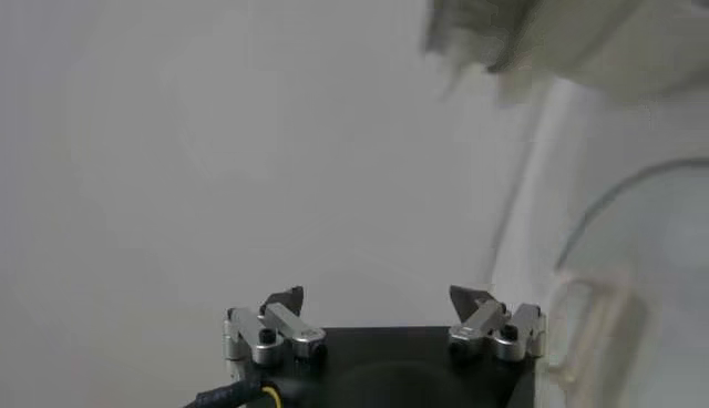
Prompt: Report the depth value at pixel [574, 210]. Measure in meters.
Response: 0.426 meters

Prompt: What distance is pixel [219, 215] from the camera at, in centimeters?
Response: 74.7 centimeters

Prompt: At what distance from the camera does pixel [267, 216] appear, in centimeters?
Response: 73.6 centimeters

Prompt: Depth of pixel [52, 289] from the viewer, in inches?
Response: 31.6 inches

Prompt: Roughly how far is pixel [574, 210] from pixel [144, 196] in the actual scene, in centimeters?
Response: 77.1 centimeters

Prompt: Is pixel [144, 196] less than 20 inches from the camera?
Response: no

